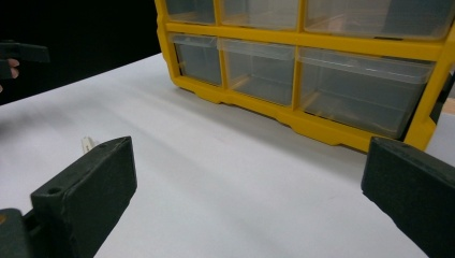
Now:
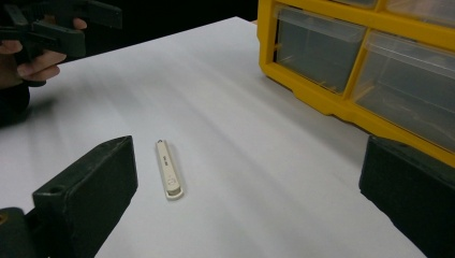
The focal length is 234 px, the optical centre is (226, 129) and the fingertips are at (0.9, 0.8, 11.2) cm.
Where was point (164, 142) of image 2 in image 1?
[88, 138]
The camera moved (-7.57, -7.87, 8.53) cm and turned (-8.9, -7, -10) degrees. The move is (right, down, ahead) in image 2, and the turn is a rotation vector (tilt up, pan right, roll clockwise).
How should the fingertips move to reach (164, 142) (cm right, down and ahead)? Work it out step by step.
In image 1: (88, 138)
Lens distortion: small
With the camera's turn undone = (88, 138) rotated by (8.9, 7, 10) degrees = (126, 82)
Disparity in y = 82 - 142 = -60 px
Pixels from centre = 82 - 129 = -47 px
Depth = (focal length × move down - pixels from centre × move ahead) / disparity = (234 × (-7.87) - (-47) × 8.53) / (-60) = (-1841.58 - (-400.91)) / (-60) = -1440.67 / (-60) = 24.0 cm
Right of the camera = (x - centre x) × depth / focal length = (164 - 226) × 24.0 / 234 = -6.4 cm
Down from the camera = (y - centre y) × depth / focal length = (142 - 129) × 24.0 / 234 = 1.3 cm
Offset = (right, down, depth) - fingertips = (-6.4, 1.3, 24.0) - (0.9, 0.8, 11.2) = (-7.3, 0.5, 12.8) cm
Between the fingers? no
